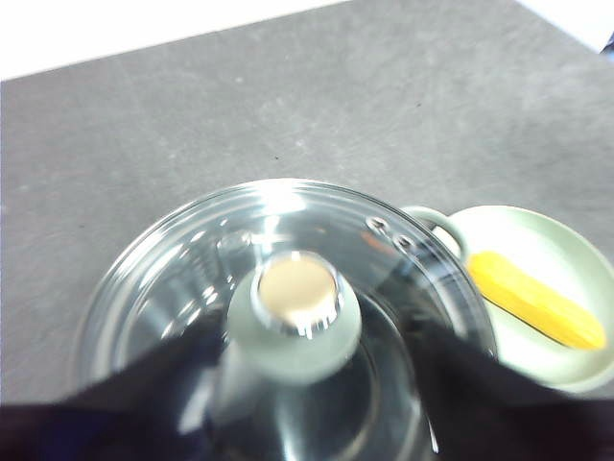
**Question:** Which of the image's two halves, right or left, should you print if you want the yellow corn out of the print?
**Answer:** Left

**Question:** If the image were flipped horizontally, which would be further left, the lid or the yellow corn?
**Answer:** The yellow corn

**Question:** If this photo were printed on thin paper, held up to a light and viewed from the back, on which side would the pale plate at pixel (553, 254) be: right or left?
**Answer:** Left

